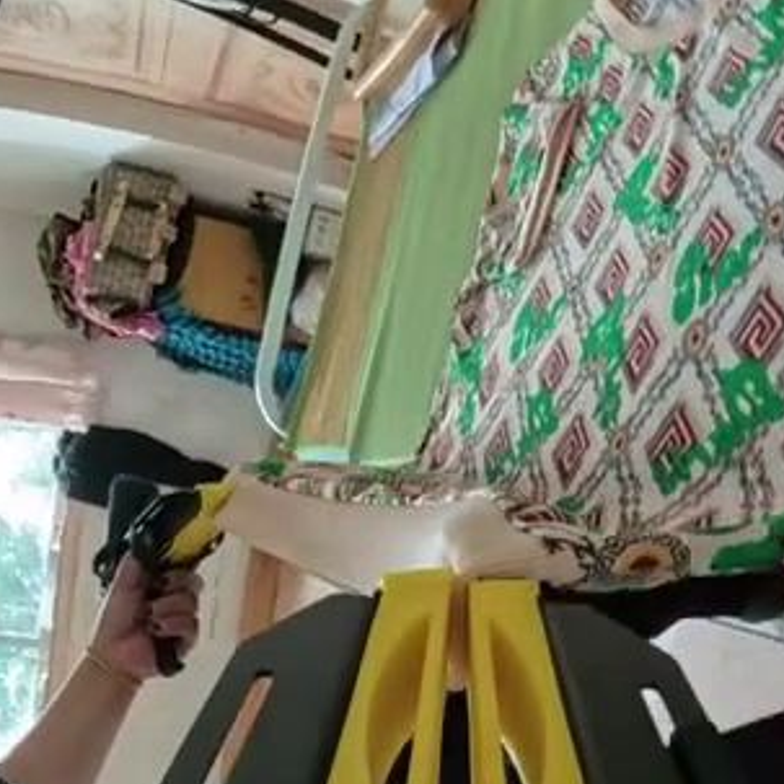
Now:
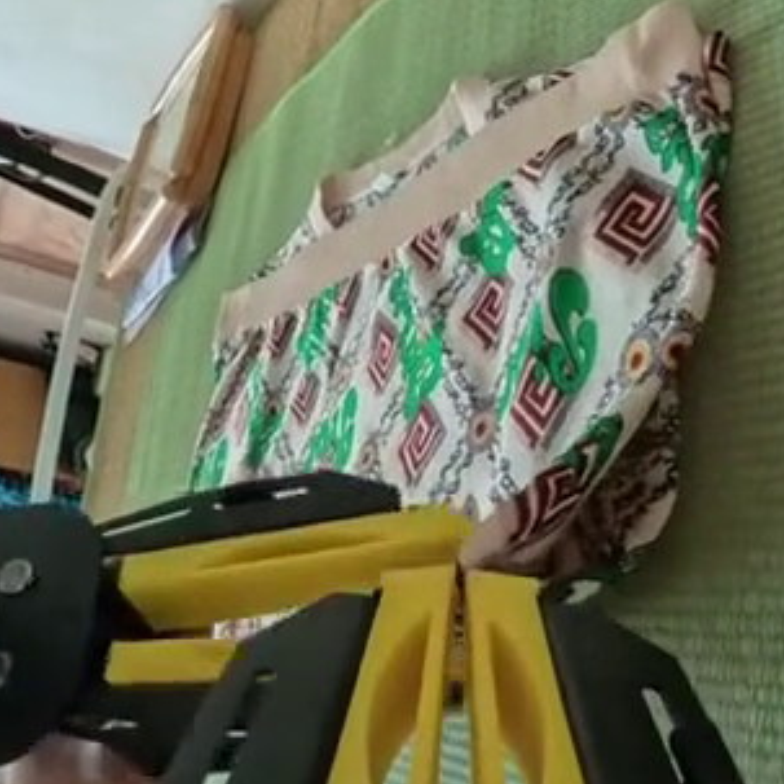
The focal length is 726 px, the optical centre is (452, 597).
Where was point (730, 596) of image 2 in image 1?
out of view
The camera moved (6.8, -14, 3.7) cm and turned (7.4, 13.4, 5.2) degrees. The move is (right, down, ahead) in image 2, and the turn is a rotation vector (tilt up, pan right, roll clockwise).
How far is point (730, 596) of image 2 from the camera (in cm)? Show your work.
Match in image 1: out of view, so can't triangulate
Depth ≈ 24.0 cm
